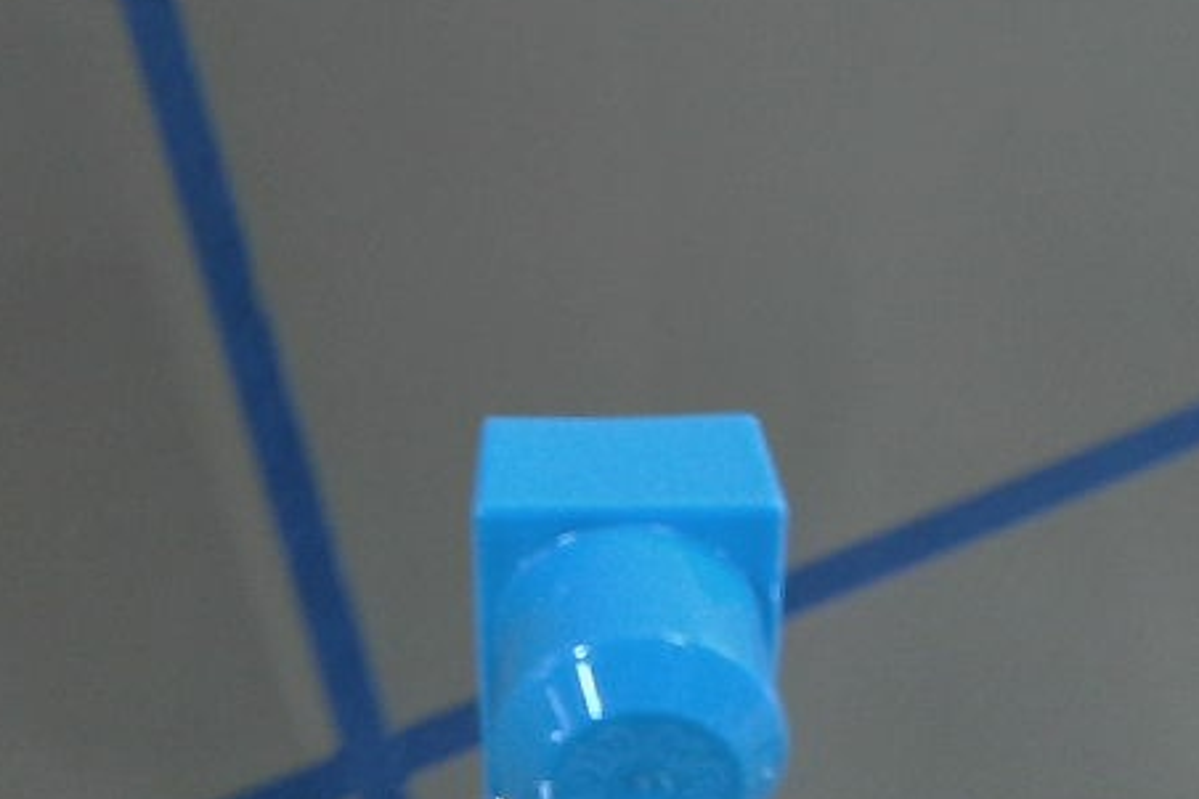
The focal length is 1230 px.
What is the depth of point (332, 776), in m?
0.247
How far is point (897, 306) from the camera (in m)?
0.270
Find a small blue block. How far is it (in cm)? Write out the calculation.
Position in the image: (630, 534)
Endpoints: (479, 636), (779, 632)
Size in the image = √((779 − 479)² + (636 − 632)²) = 300 px
Physical size ≈ 3.4 cm
Depth = focal length × physical size ÷ size in the image = 1230 × 3.4 ÷ 300 = 13.9 cm
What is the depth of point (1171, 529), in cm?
28.8
